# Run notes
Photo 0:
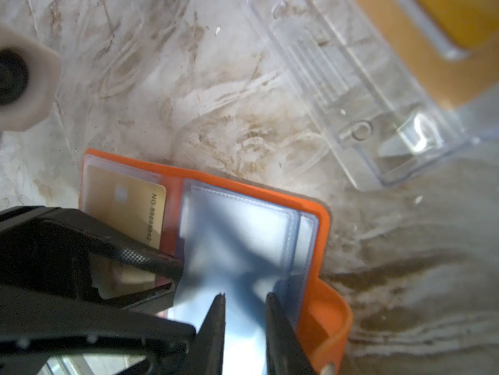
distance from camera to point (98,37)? 6.1 inches
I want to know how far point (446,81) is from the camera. 2.8 inches
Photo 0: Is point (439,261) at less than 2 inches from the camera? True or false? False
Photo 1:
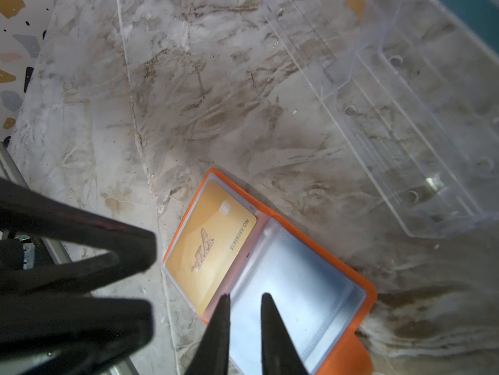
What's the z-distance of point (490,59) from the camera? 4.5 inches
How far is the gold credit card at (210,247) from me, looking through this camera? 6.5 inches
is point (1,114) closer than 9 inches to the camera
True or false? False
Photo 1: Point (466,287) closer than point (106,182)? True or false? True
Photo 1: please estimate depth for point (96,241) 2.8 inches
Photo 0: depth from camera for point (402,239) 3.1 inches
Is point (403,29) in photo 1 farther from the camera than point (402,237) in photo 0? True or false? True
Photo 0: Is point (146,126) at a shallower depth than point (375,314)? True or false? False
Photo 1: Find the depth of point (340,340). 4.9 inches
